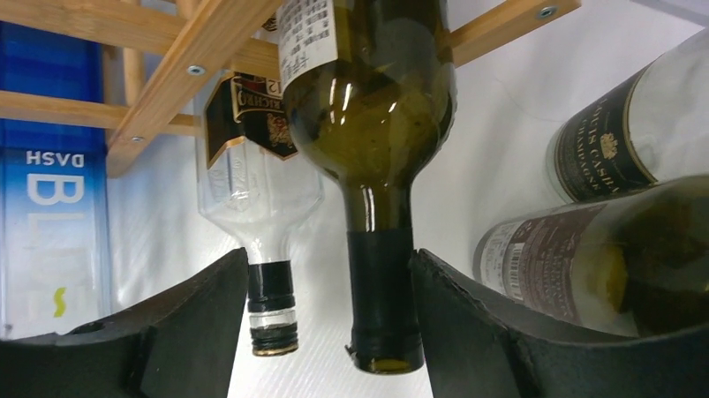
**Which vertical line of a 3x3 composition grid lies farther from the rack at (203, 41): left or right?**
Right

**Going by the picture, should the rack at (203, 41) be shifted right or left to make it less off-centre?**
Right

